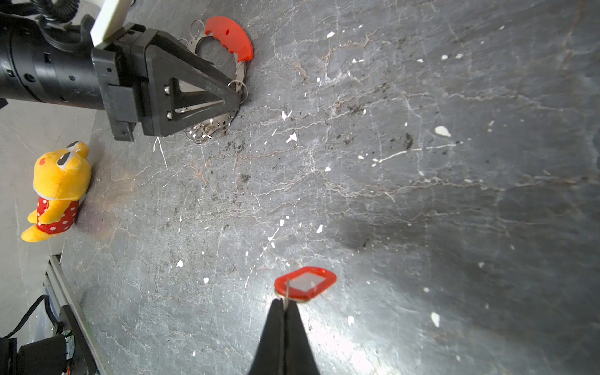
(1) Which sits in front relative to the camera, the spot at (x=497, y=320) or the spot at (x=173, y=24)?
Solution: The spot at (x=497, y=320)
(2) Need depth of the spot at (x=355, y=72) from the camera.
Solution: ~17.5 cm
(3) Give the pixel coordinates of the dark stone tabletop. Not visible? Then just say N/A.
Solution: (x=424, y=161)
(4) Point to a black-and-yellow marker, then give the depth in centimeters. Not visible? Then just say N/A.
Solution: N/A
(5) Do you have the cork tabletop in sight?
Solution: Nope
